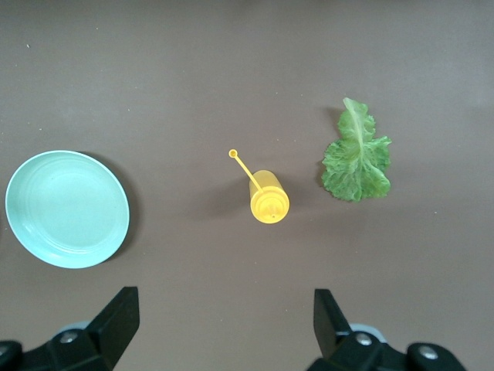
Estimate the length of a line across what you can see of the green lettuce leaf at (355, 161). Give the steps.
True size ≈ 16.0 cm
Opposite edges: (355, 201), (357, 102)
Size in pixels = √((357 − 355)² + (201 − 102)²) = 99 px
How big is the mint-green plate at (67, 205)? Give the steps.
True size ≈ 19.8 cm
Opposite edges: (6, 209), (128, 209)
Size in pixels = 128 − 6 = 122 px
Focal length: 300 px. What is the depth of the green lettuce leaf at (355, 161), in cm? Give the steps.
Distance = focal length × true size ÷ size in pixels = 300 × 16.0 ÷ 99 = 48.5 cm
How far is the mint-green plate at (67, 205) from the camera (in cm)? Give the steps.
Distance = focal length × true size ÷ size in pixels = 300 × 19.8 ÷ 122 = 48.7 cm
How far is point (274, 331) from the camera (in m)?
0.556
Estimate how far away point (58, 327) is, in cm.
55.1
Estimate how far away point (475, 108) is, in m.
0.479
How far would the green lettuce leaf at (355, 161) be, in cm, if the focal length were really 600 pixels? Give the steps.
Distance = focal length × true size ÷ size in pixels = 600 × 16.0 ÷ 99 = 97.0 cm
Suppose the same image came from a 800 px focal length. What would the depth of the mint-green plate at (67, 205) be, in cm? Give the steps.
Distance = focal length × true size ÷ size in pixels = 800 × 19.8 ÷ 122 = 129.8 cm
